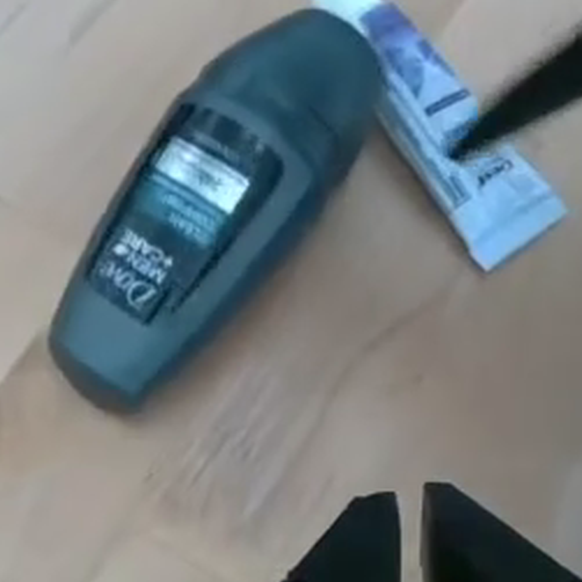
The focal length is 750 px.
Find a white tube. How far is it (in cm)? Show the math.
Position in the image: (497, 198)
Opposite edges: (389, 134), (460, 81)
Apparent span = sqrt((460 - 389)^2 + (134 - 81)^2) = 89 px
Real span ≈ 2.5 cm
Depth = focal length * real span / apparent span = 750 * 2.5 / 89 = 21.1 cm
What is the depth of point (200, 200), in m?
0.17
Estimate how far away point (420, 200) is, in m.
0.22
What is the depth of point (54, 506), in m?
0.18
